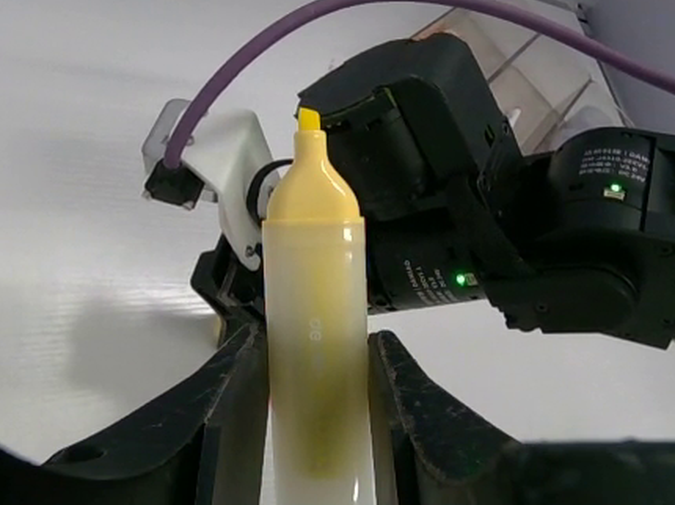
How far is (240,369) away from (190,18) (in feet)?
1.592

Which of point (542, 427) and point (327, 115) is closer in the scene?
point (327, 115)

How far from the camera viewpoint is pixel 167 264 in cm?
42.1

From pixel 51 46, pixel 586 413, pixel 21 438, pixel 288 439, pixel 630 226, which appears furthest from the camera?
pixel 586 413

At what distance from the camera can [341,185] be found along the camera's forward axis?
0.141m

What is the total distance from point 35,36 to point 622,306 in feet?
1.424

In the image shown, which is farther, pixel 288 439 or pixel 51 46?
pixel 51 46

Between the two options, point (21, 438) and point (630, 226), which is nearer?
point (630, 226)

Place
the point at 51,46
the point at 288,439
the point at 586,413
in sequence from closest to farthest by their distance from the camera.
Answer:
1. the point at 288,439
2. the point at 51,46
3. the point at 586,413

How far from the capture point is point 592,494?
0.032 m

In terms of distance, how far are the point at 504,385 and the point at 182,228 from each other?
0.296m

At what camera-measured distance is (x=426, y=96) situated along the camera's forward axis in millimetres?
218

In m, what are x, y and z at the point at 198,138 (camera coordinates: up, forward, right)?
(0.051, 0.278, -0.062)

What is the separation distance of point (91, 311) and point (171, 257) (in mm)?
66

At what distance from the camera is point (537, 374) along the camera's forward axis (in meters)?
0.543

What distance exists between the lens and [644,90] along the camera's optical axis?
0.855 meters

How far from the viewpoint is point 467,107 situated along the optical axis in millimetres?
231

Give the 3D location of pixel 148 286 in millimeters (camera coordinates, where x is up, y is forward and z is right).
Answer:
(-23, 407, -125)

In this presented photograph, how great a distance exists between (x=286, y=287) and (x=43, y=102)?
14.47 inches

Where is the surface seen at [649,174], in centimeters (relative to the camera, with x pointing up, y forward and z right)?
(2.9, 22.9, 11.7)

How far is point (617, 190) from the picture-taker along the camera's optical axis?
0.732ft

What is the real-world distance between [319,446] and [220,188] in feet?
0.536

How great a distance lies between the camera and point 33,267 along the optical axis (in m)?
0.378
